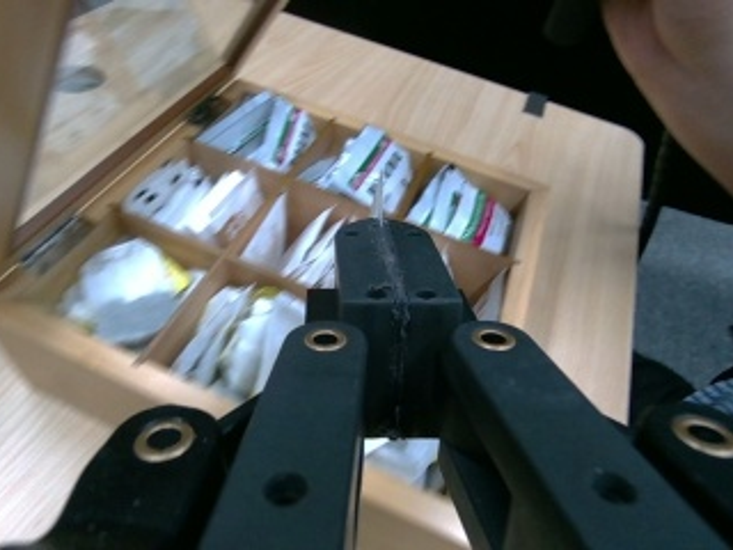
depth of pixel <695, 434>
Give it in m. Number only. 0.062
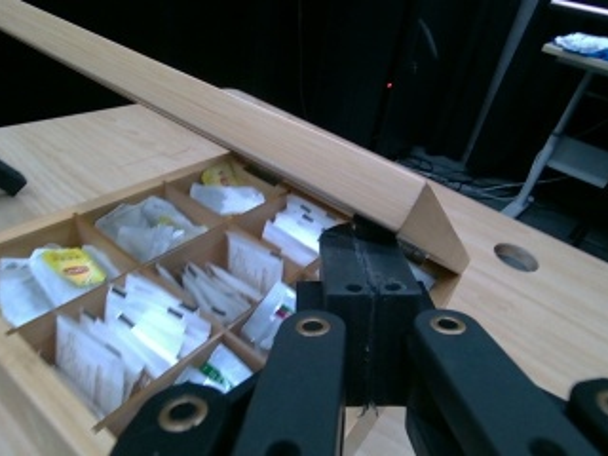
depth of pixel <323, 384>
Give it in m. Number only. 0.056
